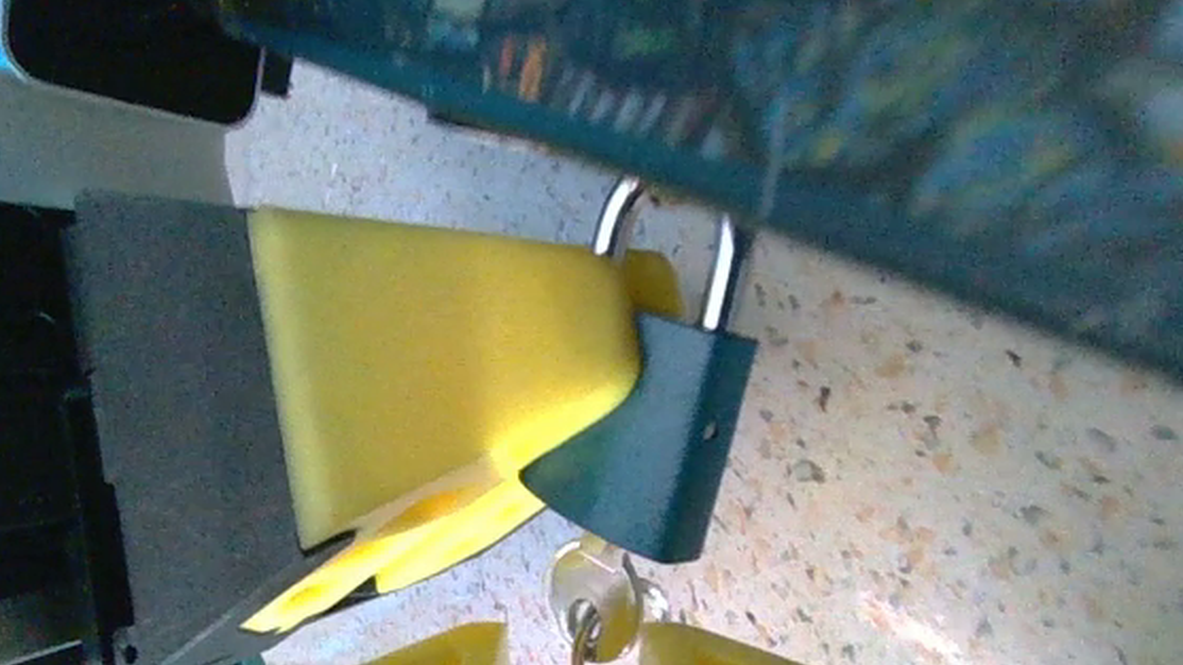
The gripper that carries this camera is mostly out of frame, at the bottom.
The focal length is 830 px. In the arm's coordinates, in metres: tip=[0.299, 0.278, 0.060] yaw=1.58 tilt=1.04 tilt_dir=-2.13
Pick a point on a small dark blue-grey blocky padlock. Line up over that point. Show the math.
Small dark blue-grey blocky padlock: at (661, 442)
Spot straight below the gripper: (855, 592)
Gap right in the picture ≈ 0.004 m
Gap up in the picture ≈ 0.024 m
Picture right, in the arm's axes = (cos(yaw), sin(yaw)) = (cos(1.58), sin(1.58)) = (-0.009, 1.000)
Picture up, in the arm's axes = (-sin(yaw), cos(yaw)) = (-1.000, -0.009)
Move = gap right × picture right + gap up × picture up = 0.004 × (-0.009, 1.000) + 0.024 × (-1.000, -0.009) = (-0.024, 0.004) m
Target = tip + move = (0.299, 0.278) + (-0.024, 0.004) = (0.275, 0.282) m
Distance to move = √((-0.024)² + 0.004²) = 0.024 m
Lined up to begin with (within 0.02 m)? 0.024 ≥ 0.02, so no
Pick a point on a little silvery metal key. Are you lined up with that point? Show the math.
Little silvery metal key: at (593, 585)
Spot straight below the gripper: (855, 592)
Gap right in the picture ≈ -0.059 m
Gap up in the picture ≈ -0.010 m
Picture right, in the arm's axes = (cos(yaw), sin(yaw)) = (cos(1.58), sin(1.58)) = (-0.009, 1.000)
Picture up, in the arm's axes = (-sin(yaw), cos(yaw)) = (-1.000, -0.009)
Move = gap right × picture right + gap up × picture up = -0.059 × (-0.009, 1.000) + (-0.010) × (-1.000, -0.009) = (0.011, -0.059) m
Target = tip + move = (0.299, 0.278) + (0.011, -0.059) = (0.310, 0.219) m
Distance to move = √(0.011² + (-0.059)²) = 0.060 m
Lined up (within 0.02 m)? 0.060 ≥ 0.02, so no
